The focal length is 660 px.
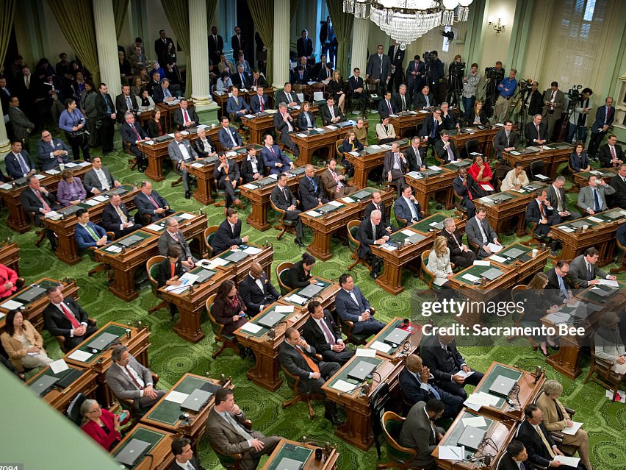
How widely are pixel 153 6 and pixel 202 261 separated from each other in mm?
12758

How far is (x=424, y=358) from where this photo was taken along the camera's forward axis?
677 centimetres

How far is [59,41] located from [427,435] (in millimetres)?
14459

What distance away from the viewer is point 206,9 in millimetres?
14752

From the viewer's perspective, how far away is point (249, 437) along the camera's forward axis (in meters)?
5.74

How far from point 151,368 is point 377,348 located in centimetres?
254

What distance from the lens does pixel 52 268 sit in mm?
9335

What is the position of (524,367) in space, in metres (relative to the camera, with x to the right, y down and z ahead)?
(2.47, 1.54, 7.65)

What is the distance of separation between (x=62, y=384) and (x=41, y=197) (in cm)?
453

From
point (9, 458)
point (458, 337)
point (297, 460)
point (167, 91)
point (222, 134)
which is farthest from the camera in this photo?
point (167, 91)

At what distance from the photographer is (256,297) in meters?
7.81

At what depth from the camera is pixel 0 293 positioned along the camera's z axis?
7779 mm

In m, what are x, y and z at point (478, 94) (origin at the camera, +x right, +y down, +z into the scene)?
(4.35, -3.68, 17.25)

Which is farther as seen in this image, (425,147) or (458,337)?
(425,147)

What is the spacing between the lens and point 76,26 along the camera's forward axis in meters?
13.8

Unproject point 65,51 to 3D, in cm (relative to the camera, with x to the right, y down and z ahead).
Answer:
(-610, -454, 1662)

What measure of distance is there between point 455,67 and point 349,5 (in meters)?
8.29

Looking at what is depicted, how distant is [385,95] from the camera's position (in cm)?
1456

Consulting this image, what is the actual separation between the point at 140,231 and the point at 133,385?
309 centimetres

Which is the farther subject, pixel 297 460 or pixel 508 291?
pixel 508 291

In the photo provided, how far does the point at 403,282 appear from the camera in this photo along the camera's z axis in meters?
9.32

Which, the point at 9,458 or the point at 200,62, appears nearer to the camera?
the point at 9,458

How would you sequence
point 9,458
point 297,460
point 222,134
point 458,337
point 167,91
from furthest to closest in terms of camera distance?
point 167,91 > point 222,134 > point 458,337 > point 297,460 > point 9,458
